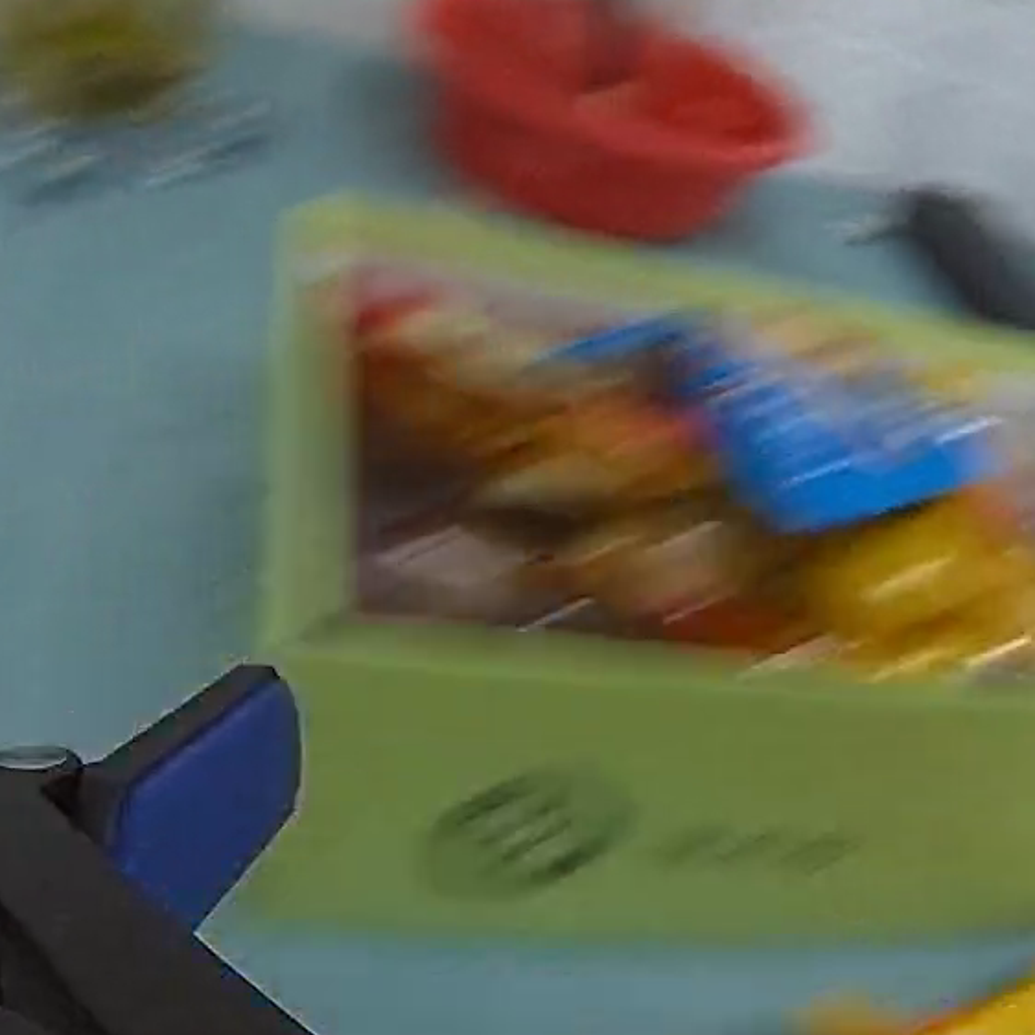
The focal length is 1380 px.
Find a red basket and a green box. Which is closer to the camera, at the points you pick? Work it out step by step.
Red basket: at (658, 153), depth ≈ 55.2 cm
Green box: at (503, 785), depth ≈ 25.0 cm
Comparison: 25.0 < 55.2
Closer to the camera: green box
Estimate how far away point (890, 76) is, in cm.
75.6
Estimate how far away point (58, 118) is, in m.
0.520
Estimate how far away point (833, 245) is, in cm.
69.6
